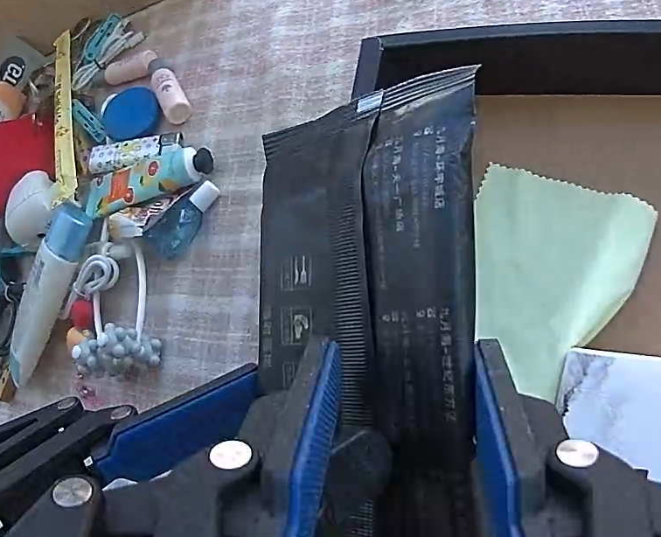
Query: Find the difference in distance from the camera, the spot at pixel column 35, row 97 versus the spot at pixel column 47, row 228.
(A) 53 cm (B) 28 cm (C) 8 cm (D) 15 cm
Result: (C) 8 cm
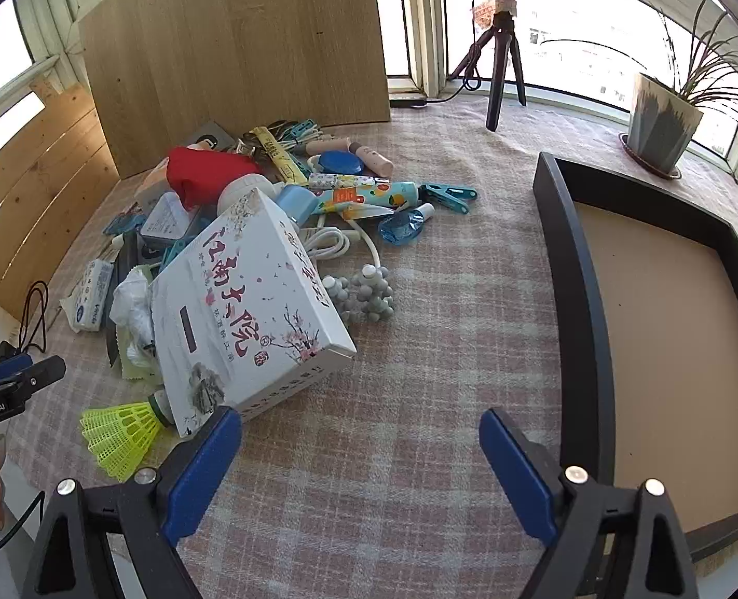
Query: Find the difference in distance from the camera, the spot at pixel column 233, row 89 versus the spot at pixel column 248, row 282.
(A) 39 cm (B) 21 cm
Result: (B) 21 cm
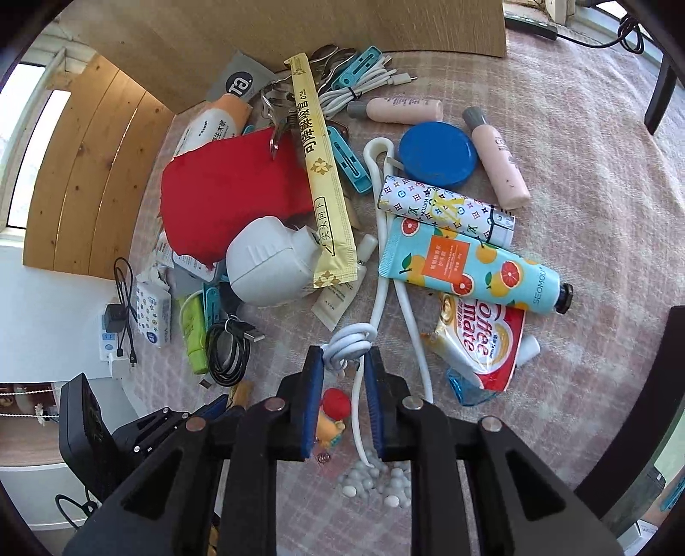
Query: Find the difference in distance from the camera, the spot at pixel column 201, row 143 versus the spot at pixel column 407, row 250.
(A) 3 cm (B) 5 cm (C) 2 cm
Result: (B) 5 cm
